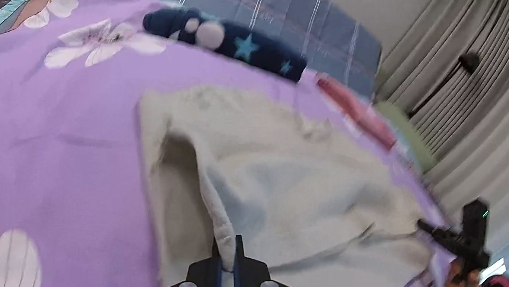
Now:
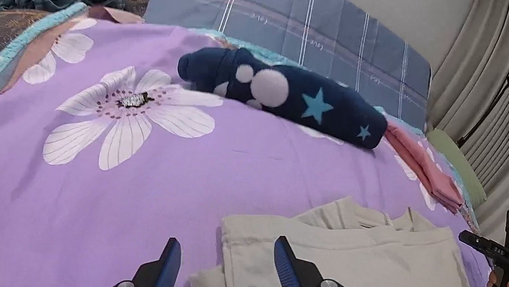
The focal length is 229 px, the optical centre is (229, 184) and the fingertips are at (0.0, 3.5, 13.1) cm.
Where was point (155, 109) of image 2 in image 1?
[124, 42]
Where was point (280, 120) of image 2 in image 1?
[218, 55]
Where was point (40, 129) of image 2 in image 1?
[41, 50]
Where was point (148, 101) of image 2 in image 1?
[120, 38]
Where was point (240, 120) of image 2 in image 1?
[186, 52]
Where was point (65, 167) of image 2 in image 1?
[61, 66]
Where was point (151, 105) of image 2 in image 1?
[122, 40]
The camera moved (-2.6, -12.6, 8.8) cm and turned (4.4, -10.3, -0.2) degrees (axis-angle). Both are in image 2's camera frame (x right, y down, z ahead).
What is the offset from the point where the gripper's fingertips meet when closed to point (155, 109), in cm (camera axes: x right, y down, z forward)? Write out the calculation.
In image 1: (124, 42)
Lens distortion: too large to triangulate
Depth by eye ≈ 26.2 cm
Right of the camera ≈ -9.2 cm
Down from the camera ≈ -9.2 cm
Offset = (right, down, depth) − fingertips = (-9.2, -9.2, 26.2) − (0.0, 3.5, 13.1) = (-9.2, -12.7, 13.1) cm
Would the fingertips close on that exact spot? no
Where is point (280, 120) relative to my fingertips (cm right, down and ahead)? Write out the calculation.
In image 1: (218, 55)
Lens distortion: too large to triangulate
Depth by eye ≈ 32.3 cm
Right of the camera ≈ 7.6 cm
Down from the camera ≈ -9.4 cm
Offset = (right, down, depth) − fingertips = (7.6, -9.4, 32.3) − (0.0, 3.5, 13.1) = (7.6, -12.9, 19.2) cm
Would the fingertips close on that exact spot? no
